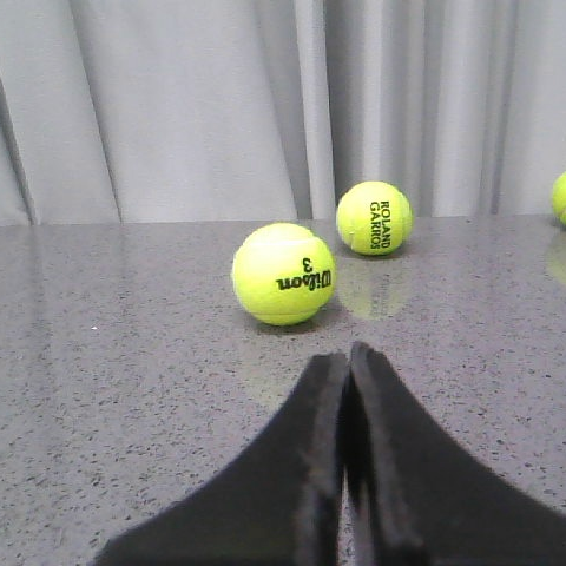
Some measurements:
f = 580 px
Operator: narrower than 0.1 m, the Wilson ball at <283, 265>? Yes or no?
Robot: Yes.
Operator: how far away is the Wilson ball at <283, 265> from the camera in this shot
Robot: Around 0.362 m.
